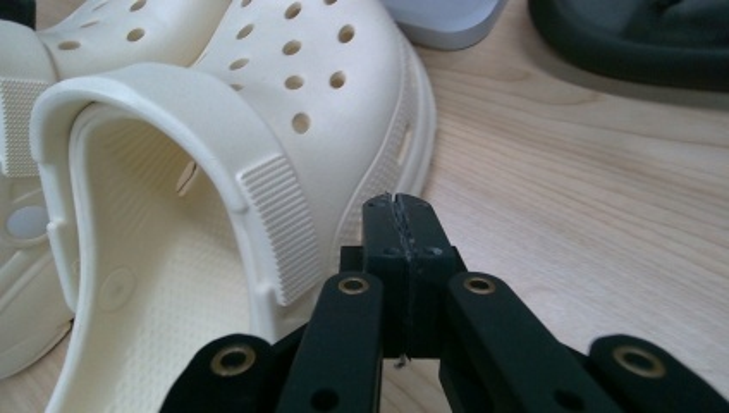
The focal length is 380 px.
In this photo, does the spot at (606, 26) lie less than 40 centimeters from the point the shot was taken from?
yes
In this photo, does the spot at (382, 28) lie less than 6.8 centimeters from the point the shot was taken from?
no
In this photo, does the spot at (36, 329) lie less than 42 centimeters from the point the shot was taken from?
yes
In this photo, does the spot at (274, 336) lie less than 4.3 centimeters from the point the shot was taken from?
no
In this photo, does the spot at (690, 30) lie less than 10 centimeters from the point the shot was taken from?
no
In this photo, does the spot at (294, 28) lie less than 30 centimeters from the point the shot was taken from?
yes
Is the separation between the spot at (650, 23) and the camera under 8 centimeters?
no
